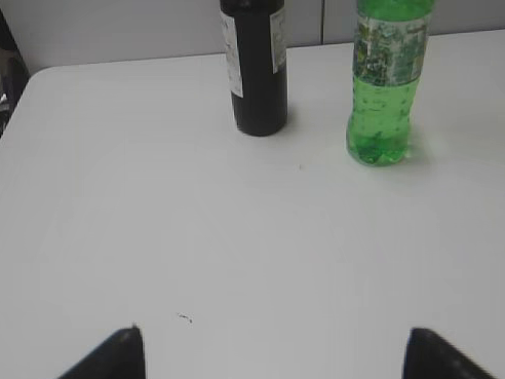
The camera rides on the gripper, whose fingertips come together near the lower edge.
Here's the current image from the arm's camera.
the wine bottle located at (254, 23) ahead of fingertips along the tool axis (cm)	36.8
end effector lateral offset to the wine bottle located at (254, 23) (cm)	1.2 to the left
sideways and up-down fingertip shift to the green bottle located at (393, 26) (cm)	9.3 to the right; 8.4 up
gripper-frame up/down to the wine bottle located at (254, 23) (cm)	8.8 up
end effector to the green bottle located at (393, 26) axial (cm)	30.7
